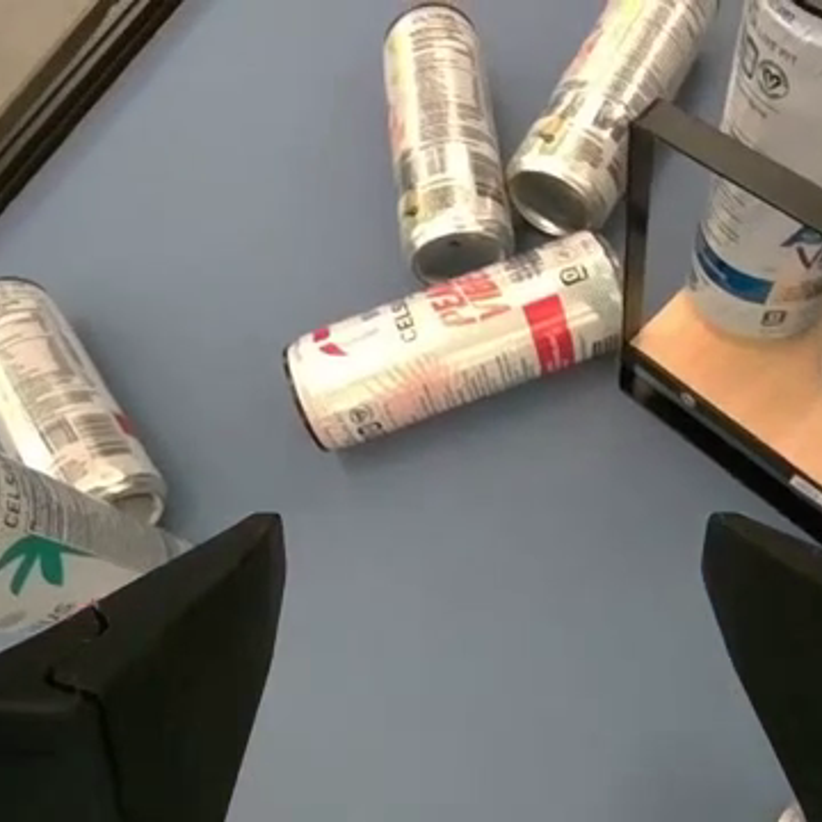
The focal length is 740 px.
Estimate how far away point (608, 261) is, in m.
0.33
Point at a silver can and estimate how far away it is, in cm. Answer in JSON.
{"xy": [444, 124], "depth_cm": 37.0}
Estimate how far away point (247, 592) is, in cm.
8.9
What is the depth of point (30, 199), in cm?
48.1
